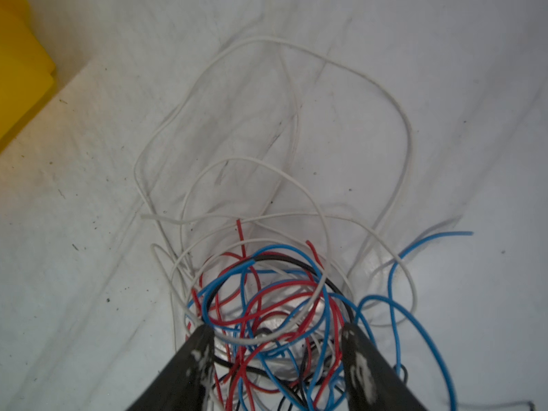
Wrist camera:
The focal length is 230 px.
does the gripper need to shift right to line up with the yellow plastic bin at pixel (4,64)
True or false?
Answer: False.
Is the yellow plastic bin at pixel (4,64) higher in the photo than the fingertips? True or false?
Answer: True.
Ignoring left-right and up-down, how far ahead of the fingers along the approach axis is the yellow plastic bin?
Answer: 0.046 m.
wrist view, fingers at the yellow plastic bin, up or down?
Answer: Up.
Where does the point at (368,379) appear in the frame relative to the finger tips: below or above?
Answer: Below.
